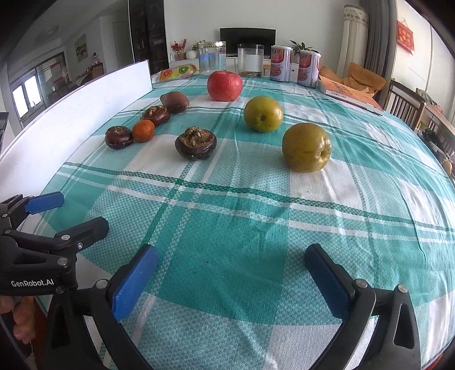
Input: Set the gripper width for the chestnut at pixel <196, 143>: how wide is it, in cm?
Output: Around 3.8 cm.
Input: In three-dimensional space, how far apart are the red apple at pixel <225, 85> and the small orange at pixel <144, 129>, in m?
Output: Around 0.160 m.
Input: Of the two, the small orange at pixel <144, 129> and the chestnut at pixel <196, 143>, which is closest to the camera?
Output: The chestnut.
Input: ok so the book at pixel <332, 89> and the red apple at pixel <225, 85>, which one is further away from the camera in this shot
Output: The book.
